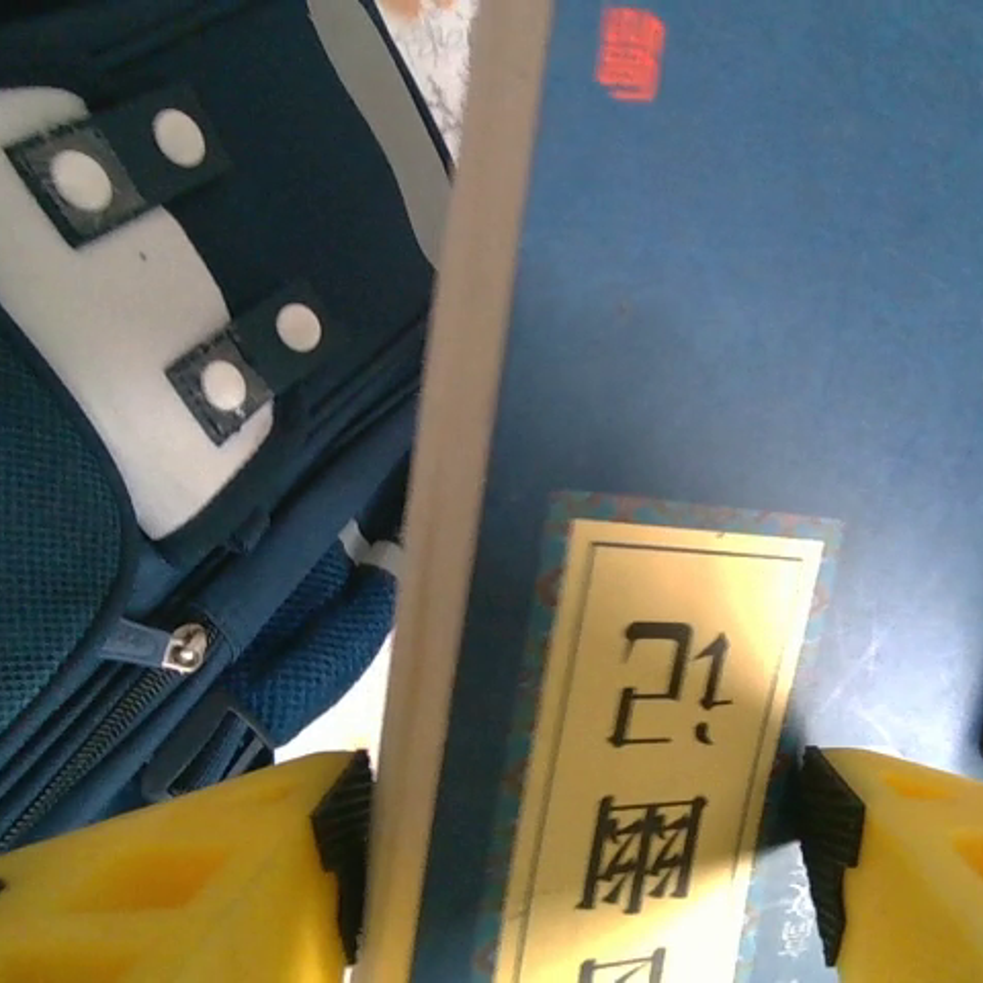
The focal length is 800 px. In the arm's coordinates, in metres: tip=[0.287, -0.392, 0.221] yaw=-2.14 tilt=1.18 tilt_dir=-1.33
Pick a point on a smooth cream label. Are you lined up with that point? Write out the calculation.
Smooth cream label: at (670, 717)
Where the gripper would land, going straight down: (589, 784)
Gap right in the image ≈ -0.011 m (as if seen from straight overhead; perspective puts the point's pixel right of the landing spot)
Gap up in the image ≈ 0.007 m
Image right, in the arm's axes = (cos(yaw), sin(yaw)) = (cos(-2.14), sin(-2.14)) = (-0.539, -0.842)
Image up, in the arm's axes = (-sin(yaw), cos(yaw)) = (0.842, -0.539)
Move = gap right * image right + gap up * image up = -0.011 * (-0.539, -0.842) + 0.007 * (0.842, -0.539) = (0.012, 0.005) m
Goal = tip + move = (0.287, -0.392) + (0.012, 0.005) = (0.299, -0.387) m
Length of the move = sqrt(0.012^2 + 0.005^2) = 0.013 m
Lined up (within 0.02 m)? 0.013 < 0.02, so yes
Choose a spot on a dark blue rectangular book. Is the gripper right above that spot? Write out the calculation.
Dark blue rectangular book: at (834, 308)
Where the gripper would land, going straight down: (589, 784)
Gap right in the image ≈ -0.011 m (as if seen from straight overhead; perspective puts the point's pixel right of the landing spot)
Gap up in the image ≈ 0.047 m
Image right, in the arm's axes = (cos(yaw), sin(yaw)) = (cos(-2.14), sin(-2.14)) = (-0.539, -0.842)
Image up, in the arm's axes = (-sin(yaw), cos(yaw)) = (0.842, -0.539)
Move = gap right * image right + gap up * image up = -0.011 * (-0.539, -0.842) + 0.047 * (0.842, -0.539) = (0.046, -0.016) m
Goal = tip + move = (0.287, -0.392) + (0.046, -0.016) = (0.333, -0.408) m
Length of the move = sqrt(0.046^2 + (-0.016)^2) = 0.049 m
Lined up (within 0.02 m)? 0.049 >= 0.02, so no
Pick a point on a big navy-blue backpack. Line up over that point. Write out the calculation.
Big navy-blue backpack: at (35, 594)
Where the gripper would land, going straight down: (589, 784)
Gap right in the image ≈ -0.003 m
Gap up in the image ≈ 0.034 m
Image right, in the arm's axes = (cos(yaw), sin(yaw)) = (cos(-2.14), sin(-2.14)) = (-0.539, -0.842)
Image up, in the arm's axes = (-sin(yaw), cos(yaw)) = (0.842, -0.539)
Move = gap right * image right + gap up * image up = -0.003 * (-0.539, -0.842) + 0.034 * (0.842, -0.539) = (0.030, -0.016) m
Goal = tip + move = (0.287, -0.392) + (0.030, -0.016) = (0.317, -0.408) m
Length of the move = sqrt(0.030^2 + (-0.016)^2) = 0.034 m
Lined up to begin with (within 0.02 m)? 0.034 >= 0.02, so no
